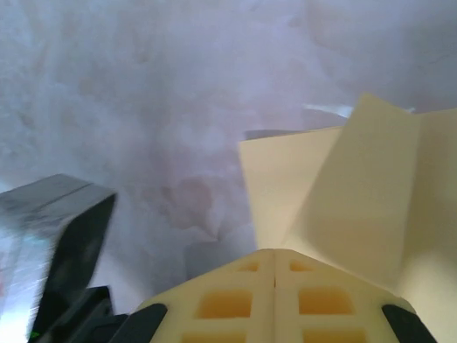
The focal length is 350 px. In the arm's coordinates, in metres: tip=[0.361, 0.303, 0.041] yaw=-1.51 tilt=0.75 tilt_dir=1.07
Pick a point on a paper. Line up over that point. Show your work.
Paper: at (449, 185)
Where the gripper would land: (325, 238)
Error right in the image ≈ 0.036 m
Error up in the image ≈ 0.022 m
Image right, in the arm's axes = (cos(yaw), sin(yaw)) = (cos(-1.51), sin(-1.51)) = (0.061, -0.998)
Image up, in the arm's axes = (-sin(yaw), cos(yaw)) = (0.998, 0.061)
Move = error right · image right + error up · image up = 0.036 · (0.061, -0.998) + 0.022 · (0.998, 0.061) = (0.024, -0.035) m
New position = tip + move = (0.361, 0.303) + (0.024, -0.035) = (0.385, 0.268) m
Distance to move = √(0.024² + (-0.035)²) = 0.042 m
Lined up to begin with (within 0.02 m)? 0.042 ≥ 0.02, so no
